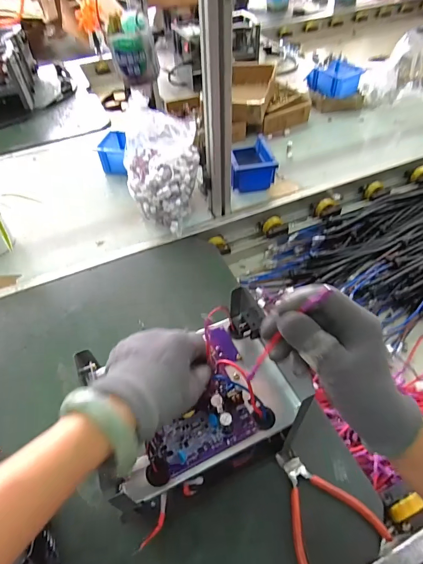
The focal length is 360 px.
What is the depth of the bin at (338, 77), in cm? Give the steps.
Edges: (306, 78), (360, 78)
Physical size ≈ 16.8 cm
Size in pixels = 360 − 306 = 54 px
Depth = focal length × physical size ÷ size in pixels = 360 × 16.8 ÷ 54 = 112.0 cm
